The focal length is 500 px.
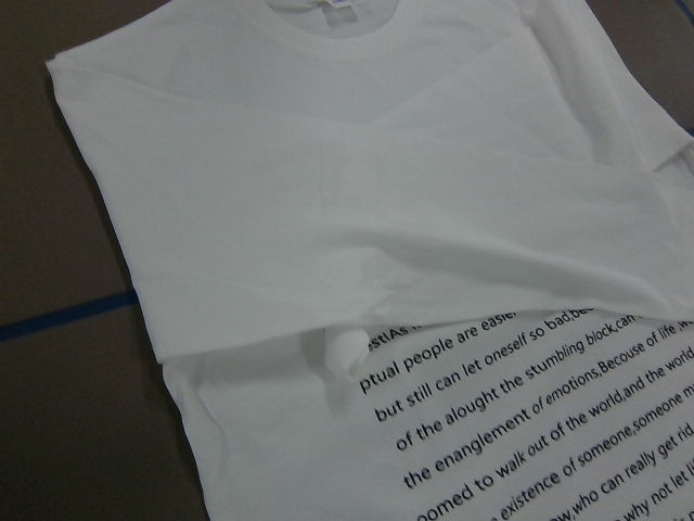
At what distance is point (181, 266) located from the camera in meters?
0.33

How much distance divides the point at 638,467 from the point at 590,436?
1.51 inches

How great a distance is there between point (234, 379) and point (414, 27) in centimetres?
35.6

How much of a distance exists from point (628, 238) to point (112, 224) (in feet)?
1.32

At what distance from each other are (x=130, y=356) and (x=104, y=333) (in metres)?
0.02

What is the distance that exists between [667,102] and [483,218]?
0.900ft

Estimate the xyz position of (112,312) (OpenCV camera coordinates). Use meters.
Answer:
(-0.145, 0.030, 0.311)

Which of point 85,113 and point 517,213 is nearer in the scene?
point 85,113

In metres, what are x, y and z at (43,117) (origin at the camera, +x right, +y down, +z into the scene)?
(-0.213, -0.102, 0.353)

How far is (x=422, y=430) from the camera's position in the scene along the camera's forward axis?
322 millimetres

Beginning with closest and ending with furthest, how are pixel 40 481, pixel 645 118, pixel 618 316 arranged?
pixel 40 481 < pixel 618 316 < pixel 645 118

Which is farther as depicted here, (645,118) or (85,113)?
(645,118)

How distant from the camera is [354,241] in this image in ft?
1.19

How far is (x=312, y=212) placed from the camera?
368 mm

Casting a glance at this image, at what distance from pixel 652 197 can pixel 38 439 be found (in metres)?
0.50

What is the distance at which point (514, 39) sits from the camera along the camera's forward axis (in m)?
0.49

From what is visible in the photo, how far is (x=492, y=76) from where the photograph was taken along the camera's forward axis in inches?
18.35

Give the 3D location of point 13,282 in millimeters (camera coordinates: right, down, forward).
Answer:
(-203, 12, 306)

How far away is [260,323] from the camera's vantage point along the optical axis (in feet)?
1.06

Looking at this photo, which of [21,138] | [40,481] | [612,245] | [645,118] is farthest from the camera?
[645,118]

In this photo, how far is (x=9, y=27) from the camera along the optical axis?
14.81 inches

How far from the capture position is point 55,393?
11.30 inches

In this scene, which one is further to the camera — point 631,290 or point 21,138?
point 631,290
